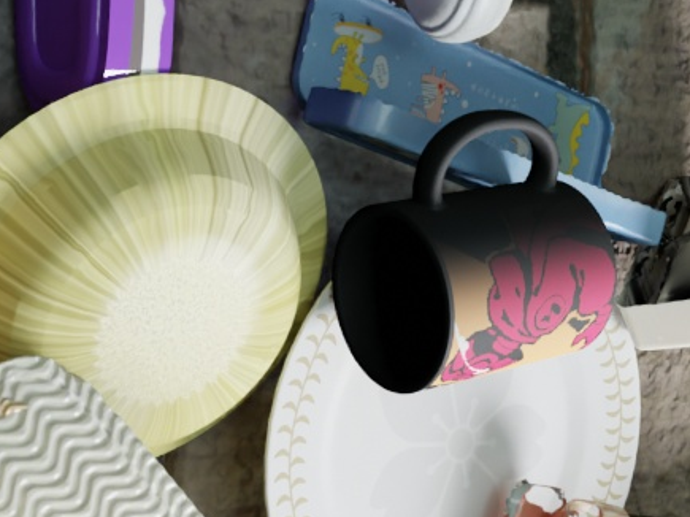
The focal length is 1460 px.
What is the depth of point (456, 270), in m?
0.597
